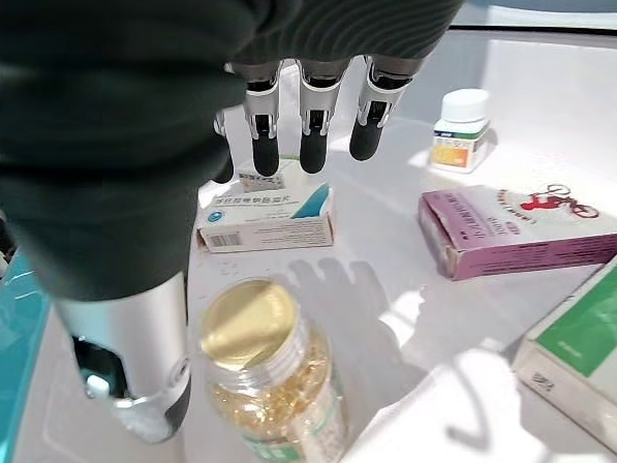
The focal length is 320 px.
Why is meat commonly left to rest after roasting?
Resting allows the juices to redistribute, so that less liquid is lost when the meat is carved.
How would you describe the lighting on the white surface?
Bright, with distinct shadows.
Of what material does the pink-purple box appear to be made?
It appears to be made of thin cardboard.
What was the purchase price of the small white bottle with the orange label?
The purchase price cannot be determined from the photo.
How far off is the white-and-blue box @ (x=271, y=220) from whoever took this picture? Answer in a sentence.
Along the camera's viewing axis, the white-and-blue box @ (x=271, y=220) is 0.275 m out.
